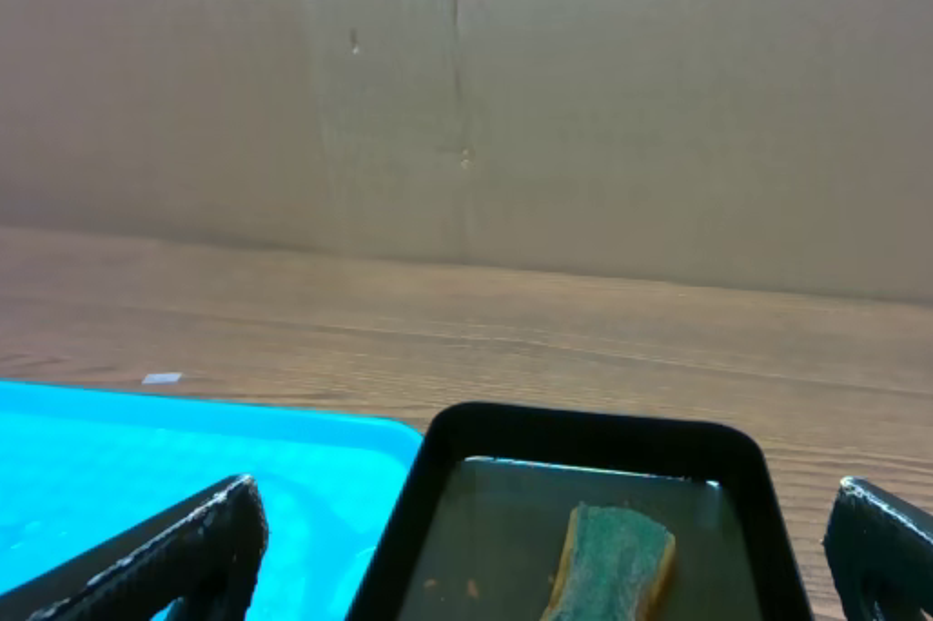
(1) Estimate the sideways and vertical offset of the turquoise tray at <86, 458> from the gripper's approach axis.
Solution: You'd move 28.5 cm left and 17.3 cm down.
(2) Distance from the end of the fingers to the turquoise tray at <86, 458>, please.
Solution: Around 39.6 cm to the turquoise tray at <86, 458>.
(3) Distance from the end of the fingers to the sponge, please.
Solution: Around 19.0 cm to the sponge.
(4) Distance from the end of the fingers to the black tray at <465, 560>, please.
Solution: Around 23.5 cm to the black tray at <465, 560>.
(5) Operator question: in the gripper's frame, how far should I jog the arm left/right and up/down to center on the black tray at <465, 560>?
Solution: You'd move 4.1 cm left and 18.0 cm down.
